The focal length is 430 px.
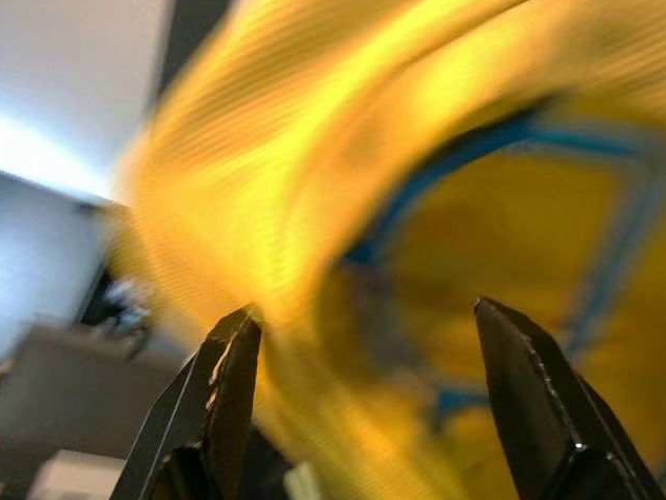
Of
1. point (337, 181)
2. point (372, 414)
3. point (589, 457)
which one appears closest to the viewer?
point (589, 457)

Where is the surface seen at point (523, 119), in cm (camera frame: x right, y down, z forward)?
(4.1, -2.8, 9.0)

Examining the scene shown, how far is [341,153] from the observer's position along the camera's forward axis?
0.09m

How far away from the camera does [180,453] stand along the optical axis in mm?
67

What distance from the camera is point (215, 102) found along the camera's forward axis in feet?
0.31

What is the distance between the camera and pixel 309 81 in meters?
0.09

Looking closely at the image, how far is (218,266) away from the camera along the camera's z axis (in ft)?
0.35

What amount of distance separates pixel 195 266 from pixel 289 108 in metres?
0.05

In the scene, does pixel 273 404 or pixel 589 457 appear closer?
pixel 589 457

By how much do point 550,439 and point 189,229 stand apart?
0.09 metres

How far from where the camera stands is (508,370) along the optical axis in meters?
0.09

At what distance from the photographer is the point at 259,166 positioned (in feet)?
0.32

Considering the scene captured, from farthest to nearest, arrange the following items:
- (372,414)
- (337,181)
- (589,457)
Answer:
(372,414), (337,181), (589,457)

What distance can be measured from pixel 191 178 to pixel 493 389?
0.09 metres

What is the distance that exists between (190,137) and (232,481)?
0.07m

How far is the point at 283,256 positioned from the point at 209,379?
29mm

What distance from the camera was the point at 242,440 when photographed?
0.288 ft

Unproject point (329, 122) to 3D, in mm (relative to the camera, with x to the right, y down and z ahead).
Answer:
(-1, -26, 87)

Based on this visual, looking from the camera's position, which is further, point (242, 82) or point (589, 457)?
point (242, 82)

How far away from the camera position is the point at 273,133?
9.5 centimetres

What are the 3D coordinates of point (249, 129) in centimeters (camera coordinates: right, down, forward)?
(-1.9, -2.8, 9.7)

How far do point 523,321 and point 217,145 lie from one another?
0.08 metres

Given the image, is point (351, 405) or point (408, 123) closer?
point (408, 123)
